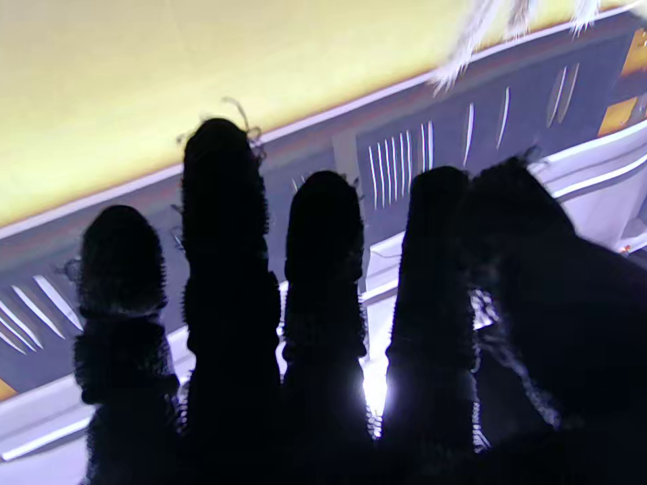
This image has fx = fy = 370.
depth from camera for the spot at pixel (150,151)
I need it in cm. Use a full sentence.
The distance between the lens and the spot at pixel (150,151) is 33.7 cm.
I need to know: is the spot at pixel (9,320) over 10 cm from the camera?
Yes.
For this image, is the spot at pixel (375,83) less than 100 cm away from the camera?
Yes.
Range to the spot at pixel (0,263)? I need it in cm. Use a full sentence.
The spot at pixel (0,263) appears at a camera distance of 31.5 cm.
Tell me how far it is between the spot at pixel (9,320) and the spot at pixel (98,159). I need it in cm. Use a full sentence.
The Euclidean distance from the spot at pixel (9,320) to the spot at pixel (98,159) measures 19.8 cm.
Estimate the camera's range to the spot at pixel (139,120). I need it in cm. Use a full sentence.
The estimated depth of the spot at pixel (139,120) from the camera is 32.1 cm.
